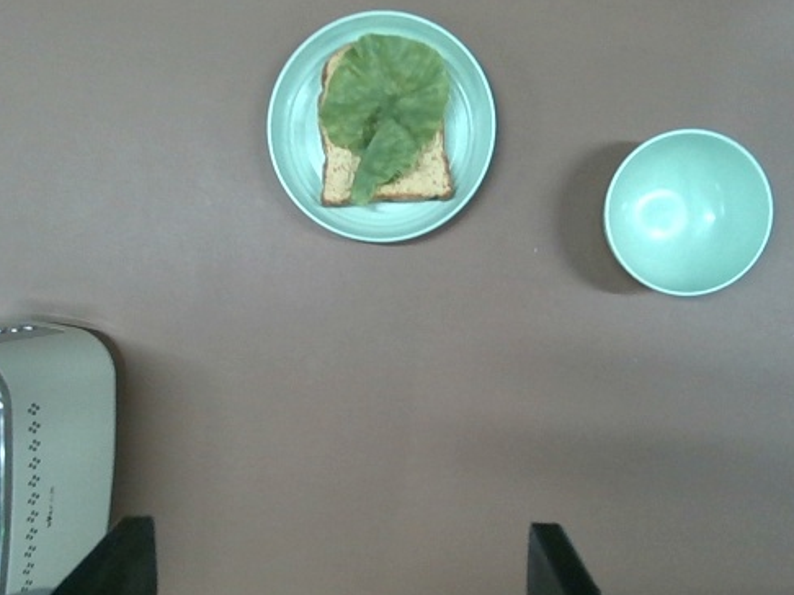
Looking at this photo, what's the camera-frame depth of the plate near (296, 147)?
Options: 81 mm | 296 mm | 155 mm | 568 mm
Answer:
568 mm
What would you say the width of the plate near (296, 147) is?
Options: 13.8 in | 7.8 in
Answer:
7.8 in
